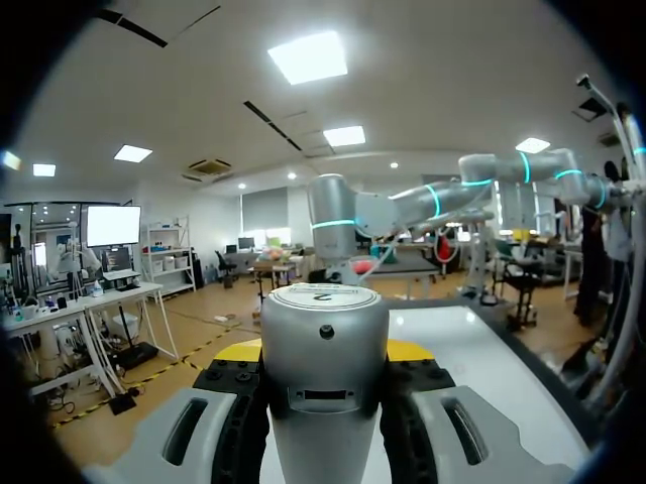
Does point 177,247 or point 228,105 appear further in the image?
point 177,247

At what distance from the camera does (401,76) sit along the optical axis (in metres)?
1.564

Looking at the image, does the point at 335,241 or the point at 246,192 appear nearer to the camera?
the point at 335,241

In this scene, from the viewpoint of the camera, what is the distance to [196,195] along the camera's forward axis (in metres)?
4.493

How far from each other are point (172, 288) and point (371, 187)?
501.0 centimetres

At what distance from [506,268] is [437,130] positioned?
2324 mm

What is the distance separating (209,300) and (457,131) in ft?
17.003

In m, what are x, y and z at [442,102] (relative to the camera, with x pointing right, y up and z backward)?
(1.439, 1.851, -1.927)

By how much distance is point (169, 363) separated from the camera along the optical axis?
1.356 meters

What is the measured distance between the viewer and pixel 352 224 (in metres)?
0.474

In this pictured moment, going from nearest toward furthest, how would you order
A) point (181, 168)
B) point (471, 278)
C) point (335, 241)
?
1. point (335, 241)
2. point (471, 278)
3. point (181, 168)

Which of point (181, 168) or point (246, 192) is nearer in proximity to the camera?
point (181, 168)

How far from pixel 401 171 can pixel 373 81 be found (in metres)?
3.139

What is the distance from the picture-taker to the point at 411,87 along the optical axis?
1738 mm

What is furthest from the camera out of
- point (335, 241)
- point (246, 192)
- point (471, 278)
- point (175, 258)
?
point (246, 192)

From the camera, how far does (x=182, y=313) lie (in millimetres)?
2698

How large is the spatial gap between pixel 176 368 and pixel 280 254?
64.74 inches

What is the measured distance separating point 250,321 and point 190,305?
1.494m

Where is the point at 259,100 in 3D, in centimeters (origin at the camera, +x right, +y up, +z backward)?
(-76.6, 167.6, -188.6)

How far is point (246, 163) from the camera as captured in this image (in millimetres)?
3812

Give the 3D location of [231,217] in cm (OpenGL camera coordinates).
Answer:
(-271.0, 90.0, -554.5)

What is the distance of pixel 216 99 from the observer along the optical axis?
164.4 cm

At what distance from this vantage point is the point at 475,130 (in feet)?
7.954
